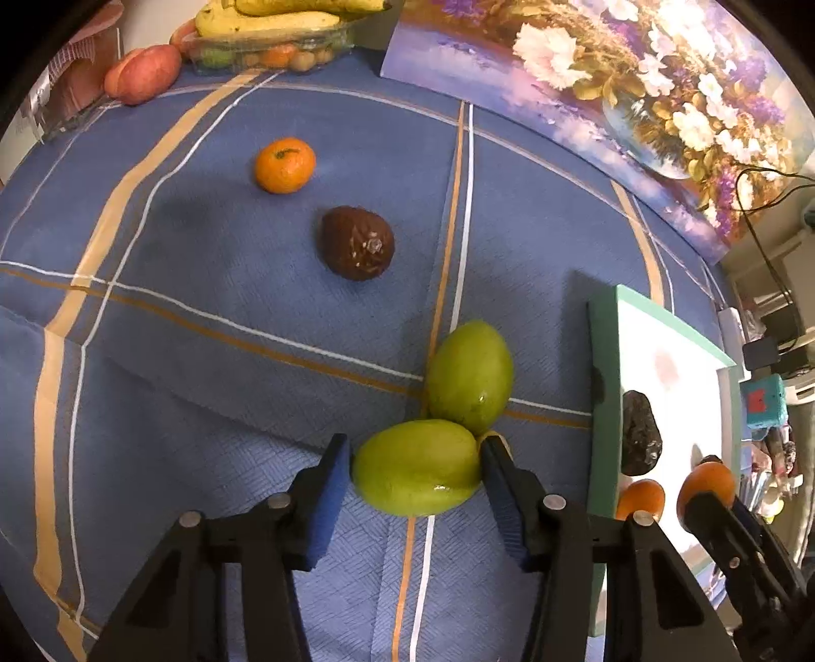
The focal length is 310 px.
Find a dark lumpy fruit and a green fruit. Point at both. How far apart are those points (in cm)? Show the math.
Dark lumpy fruit: at (357, 244), depth ≈ 13.1 cm
Green fruit: at (417, 467), depth ≈ 10.3 cm
Offset in the image plane ≈ 9.2 cm
Depth offset = 13.1 − 10.3 = 2.8 cm
Total distance = √(offset in the image plane² + depth offset²) = √(9.2² + 2.8²) = 9.6 cm
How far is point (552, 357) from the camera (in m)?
0.17
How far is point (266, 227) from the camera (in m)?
0.14
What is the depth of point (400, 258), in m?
0.16
